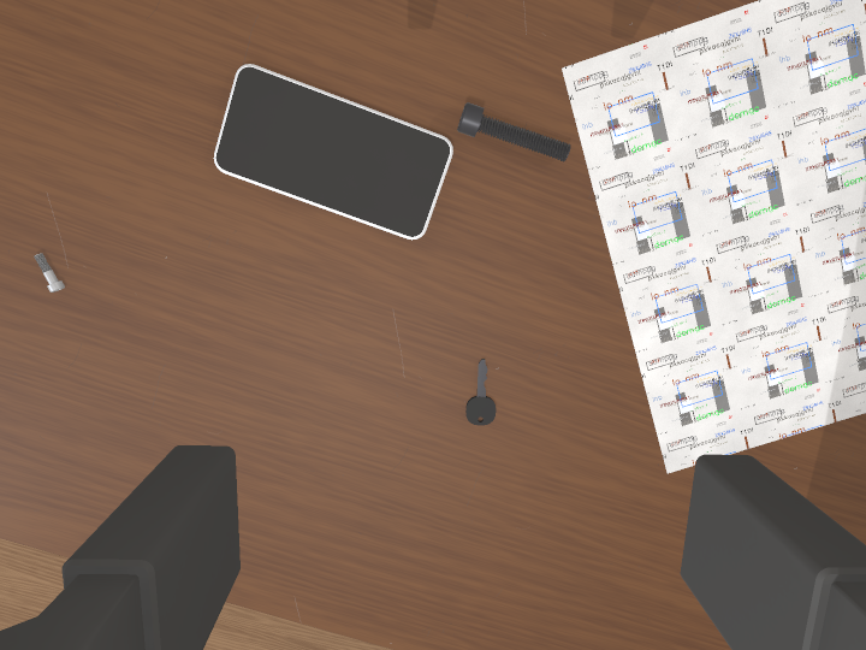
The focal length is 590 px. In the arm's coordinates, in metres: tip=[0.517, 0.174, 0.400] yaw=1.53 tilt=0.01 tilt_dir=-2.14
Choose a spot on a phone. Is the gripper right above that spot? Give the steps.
Phone: at (331, 152)
Where the gripper would land: (431, 273)
Gap right in the picture ≈ -0.067 m
Gap up in the picture ≈ 0.076 m
Picture right, in the arm's axes = (cos(yaw), sin(yaw)) = (cos(1.53), sin(1.53)) = (0.041, 0.999)
Picture up, in the arm's axes = (-sin(yaw), cos(yaw)) = (-0.999, 0.041)
Move = gap right × picture right + gap up × picture up = -0.067 × (0.041, 0.999) + 0.076 × (-0.999, 0.041) = (-0.079, -0.064) m
Goal = tip + move = (0.517, 0.174) + (-0.079, -0.064) = (0.438, 0.110) m
Length of the move = √((-0.079)² + (-0.064)²) = 0.102 m
Lined up (within 0.02 m)? 0.102 ≥ 0.02, so no
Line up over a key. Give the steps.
Key: at (480, 401)
Where the gripper would land: (431, 273)
Gap right in the picture ≈ 0.039 m
Gap up in the picture ≈ -0.090 m
Picture right, in the arm's axes = (cos(yaw), sin(yaw)) = (cos(1.53), sin(1.53)) = (0.041, 0.999)
Picture up, in the arm's axes = (-sin(yaw), cos(yaw)) = (-0.999, 0.041)
Move = gap right × picture right + gap up × picture up = 0.039 × (0.041, 0.999) + (-0.090) × (-0.999, 0.041) = (0.092, 0.035) m
Goal = tip + move = (0.517, 0.174) + (0.092, 0.035) = (0.609, 0.209) m
Length of the move = √(0.092² + 0.035²) = 0.098 m
Lined up to begin with (within 0.02 m)? 0.098 ≥ 0.02, so no
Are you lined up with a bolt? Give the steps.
Bolt: at (510, 133)
Where the gripper would land: (431, 273)
Gap right in the picture ≈ 0.046 m
Gap up in the picture ≈ 0.092 m
Picture right, in the arm's axes = (cos(yaw), sin(yaw)) = (cos(1.53), sin(1.53)) = (0.041, 0.999)
Picture up, in the arm's axes = (-sin(yaw), cos(yaw)) = (-0.999, 0.041)
Move = gap right × picture right + gap up × picture up = 0.046 × (0.041, 0.999) + 0.092 × (-0.999, 0.041) = (-0.090, 0.050) m
Goal = tip + move = (0.517, 0.174) + (-0.090, 0.050) = (0.427, 0.224) m
Length of the move = √((-0.090)² + 0.050²) = 0.103 m
Lined up (within 0.02 m)? 0.103 ≥ 0.02, so no
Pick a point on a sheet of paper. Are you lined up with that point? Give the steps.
Sheet of paper: at (736, 218)
Where the gripper would land: (431, 273)
Gap right in the picture ≈ 0.206 m
Gap up in the picture ≈ 0.043 m
Picture right, in the arm's axes = (cos(yaw), sin(yaw)) = (cos(1.53), sin(1.53)) = (0.041, 0.999)
Picture up, in the arm's axes = (-sin(yaw), cos(yaw)) = (-0.999, 0.041)
Move = gap right × picture right + gap up × picture up = 0.206 × (0.041, 0.999) + 0.043 × (-0.999, 0.041) = (-0.035, 0.208) m
Goal = tip + move = (0.517, 0.174) + (-0.035, 0.208) = (0.482, 0.382) m
Length of the move = √((-0.035)² + 0.208²) = 0.211 m
Lined up (within 0.02 m)? 0.211 ≥ 0.02, so no
